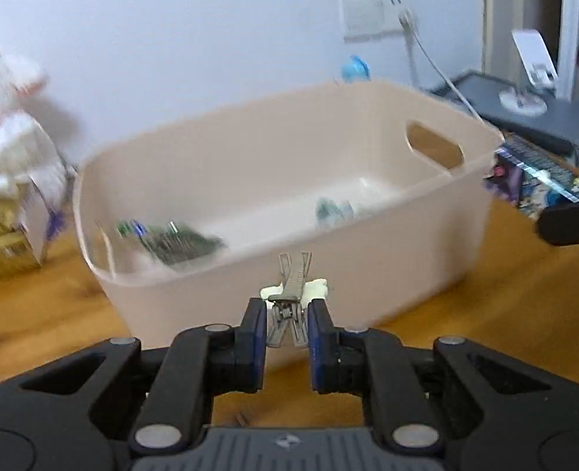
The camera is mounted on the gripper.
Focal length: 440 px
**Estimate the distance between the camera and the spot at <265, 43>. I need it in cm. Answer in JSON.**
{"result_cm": 64.7}

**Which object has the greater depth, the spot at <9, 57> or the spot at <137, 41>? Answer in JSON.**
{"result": "spot at <137, 41>"}

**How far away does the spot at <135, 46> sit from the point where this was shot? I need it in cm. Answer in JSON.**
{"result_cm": 55.9}

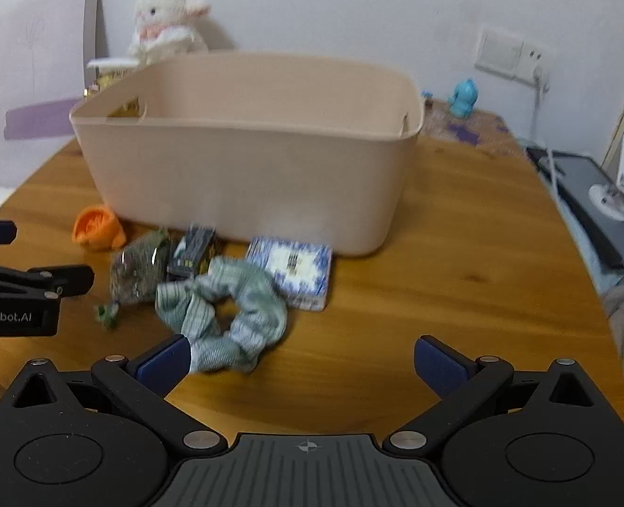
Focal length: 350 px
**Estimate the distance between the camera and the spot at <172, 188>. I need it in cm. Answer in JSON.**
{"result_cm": 24.9}

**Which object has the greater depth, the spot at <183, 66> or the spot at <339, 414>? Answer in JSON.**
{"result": "spot at <183, 66>"}

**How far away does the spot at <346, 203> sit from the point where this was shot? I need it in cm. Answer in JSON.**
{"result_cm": 23.6}

